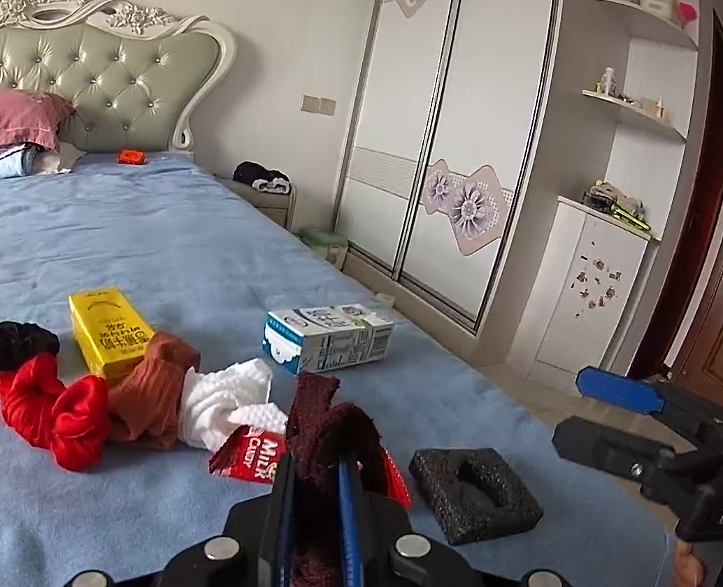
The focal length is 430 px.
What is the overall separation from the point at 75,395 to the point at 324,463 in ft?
0.573

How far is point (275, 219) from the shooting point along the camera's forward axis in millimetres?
1923

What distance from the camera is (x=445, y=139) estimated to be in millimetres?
1781

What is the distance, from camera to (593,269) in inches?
57.98

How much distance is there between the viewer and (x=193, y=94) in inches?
68.24

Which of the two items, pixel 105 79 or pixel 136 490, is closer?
pixel 136 490

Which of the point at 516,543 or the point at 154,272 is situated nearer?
the point at 516,543

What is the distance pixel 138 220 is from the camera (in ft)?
2.315

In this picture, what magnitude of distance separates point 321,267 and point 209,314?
0.851 feet

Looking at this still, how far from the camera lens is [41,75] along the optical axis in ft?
4.281

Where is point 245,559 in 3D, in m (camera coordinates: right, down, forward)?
(-0.020, 0.048, 0.065)

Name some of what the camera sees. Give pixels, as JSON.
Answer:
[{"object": "dark maroon knitted band", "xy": [325, 424]}]

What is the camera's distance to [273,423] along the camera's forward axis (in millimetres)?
228

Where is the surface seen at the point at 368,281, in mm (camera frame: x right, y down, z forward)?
(38, -59, 2191)

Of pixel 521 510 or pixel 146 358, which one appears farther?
pixel 146 358

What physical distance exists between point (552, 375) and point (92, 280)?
1664 millimetres

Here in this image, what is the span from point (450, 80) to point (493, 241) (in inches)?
29.95

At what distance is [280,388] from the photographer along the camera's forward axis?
318 mm
